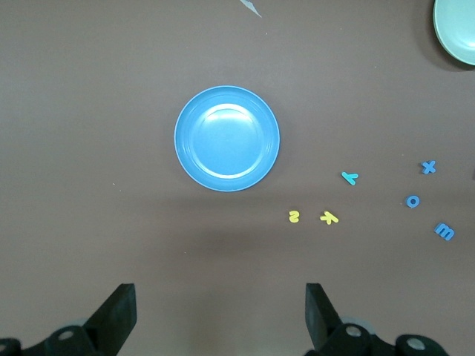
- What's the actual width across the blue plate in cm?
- Approximately 19.8 centimeters
